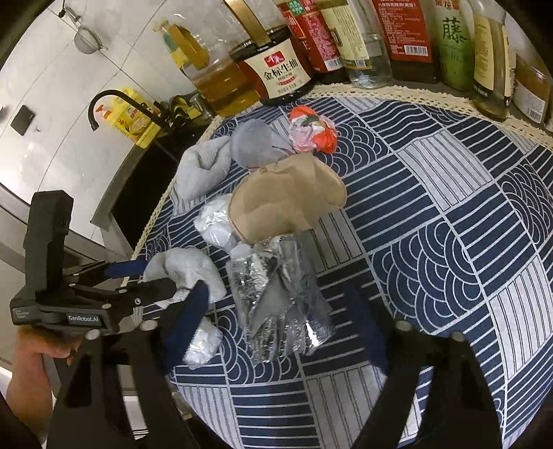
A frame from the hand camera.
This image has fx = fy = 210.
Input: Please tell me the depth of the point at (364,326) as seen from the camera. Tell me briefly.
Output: Approximately 79 mm.
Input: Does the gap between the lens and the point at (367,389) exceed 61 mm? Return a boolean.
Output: true
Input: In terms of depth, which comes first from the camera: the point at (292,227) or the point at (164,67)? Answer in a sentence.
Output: The point at (292,227) is closest.
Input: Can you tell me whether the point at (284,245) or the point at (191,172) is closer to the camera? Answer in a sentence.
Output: The point at (284,245) is nearer the lens.
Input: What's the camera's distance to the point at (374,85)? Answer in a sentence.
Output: That's 208 mm.
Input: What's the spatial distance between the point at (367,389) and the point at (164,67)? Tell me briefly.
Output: Looks like 772 mm.
